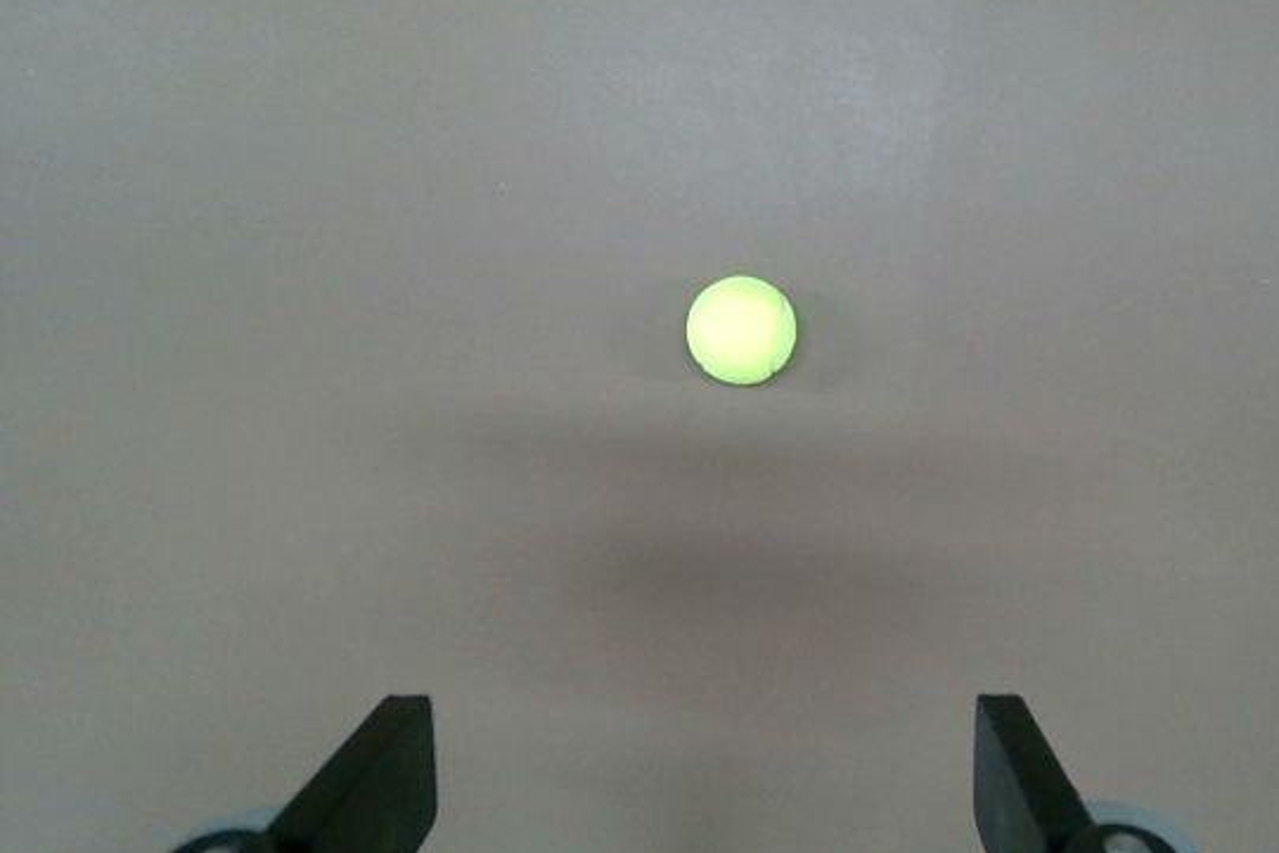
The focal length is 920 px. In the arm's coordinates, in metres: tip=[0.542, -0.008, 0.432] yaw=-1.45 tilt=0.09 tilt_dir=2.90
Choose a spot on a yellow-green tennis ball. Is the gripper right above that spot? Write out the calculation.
Yellow-green tennis ball: pixel (740, 330)
Spot straight below the gripper: (768, 358)
Error right in the picture ≈ -0.016 m
Error up in the picture ≈ 0.018 m
Picture right, in the arm's axes = (cos(yaw), sin(yaw)) = (cos(-1.45), sin(-1.45)) = (0.121, -0.993)
Picture up, in the arm's axes = (-sin(yaw), cos(yaw)) = (0.993, 0.121)
Move = error right * picture right + error up * picture up = -0.016 * (0.121, -0.993) + 0.018 * (0.993, 0.121) = (0.016, 0.018) m
Target = tip + move = (0.542, -0.008) + (0.016, 0.018) = (0.558, 0.010) m
Distance to move = sqrt(0.016^2 + 0.018^2) = 0.024 m
Lined up (within 0.02 m)? 0.024 >= 0.02, so no
